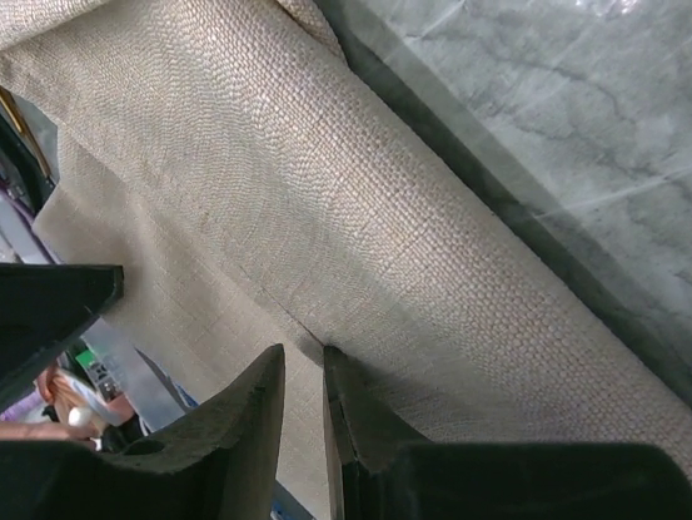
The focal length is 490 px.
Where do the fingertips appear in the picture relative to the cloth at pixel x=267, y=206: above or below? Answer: below
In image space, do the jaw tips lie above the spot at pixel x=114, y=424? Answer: yes
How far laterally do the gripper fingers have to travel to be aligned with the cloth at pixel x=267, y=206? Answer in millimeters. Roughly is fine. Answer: 7 millimeters to the left
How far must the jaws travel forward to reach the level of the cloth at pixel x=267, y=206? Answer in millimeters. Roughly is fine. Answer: 9 millimeters
